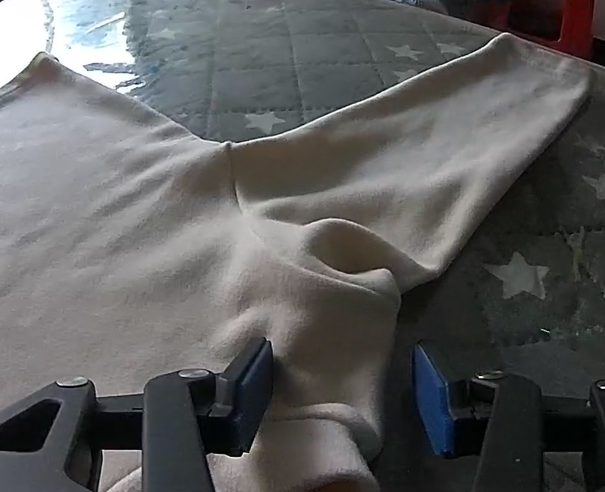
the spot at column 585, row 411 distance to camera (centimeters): 9
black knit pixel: No black knit in this image
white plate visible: No
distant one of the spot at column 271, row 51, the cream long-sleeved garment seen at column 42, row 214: spot at column 271, row 51
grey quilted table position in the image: column 603, row 229
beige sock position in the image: No beige sock visible
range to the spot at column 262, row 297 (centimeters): 18
